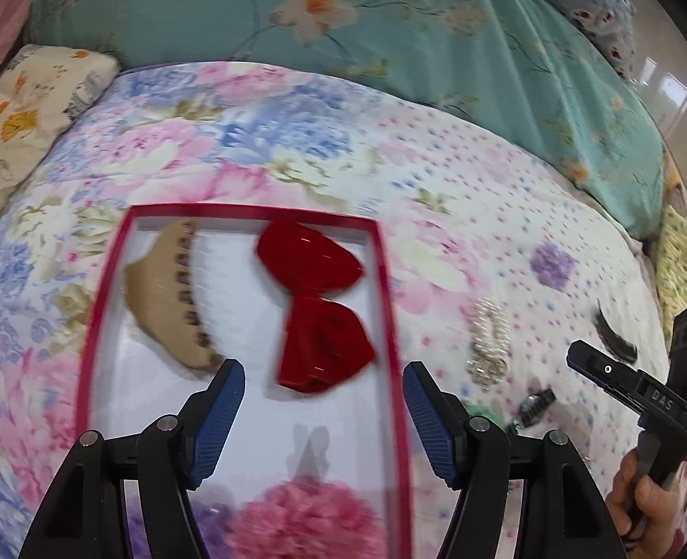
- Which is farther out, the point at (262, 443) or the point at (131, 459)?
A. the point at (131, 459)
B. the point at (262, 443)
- B
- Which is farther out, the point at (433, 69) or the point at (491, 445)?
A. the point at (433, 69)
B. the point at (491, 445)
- A
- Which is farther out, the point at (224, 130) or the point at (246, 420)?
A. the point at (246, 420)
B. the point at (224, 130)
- B
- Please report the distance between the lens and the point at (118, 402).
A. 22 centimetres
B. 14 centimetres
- B
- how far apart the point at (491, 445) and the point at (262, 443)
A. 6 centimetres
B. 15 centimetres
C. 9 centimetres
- B
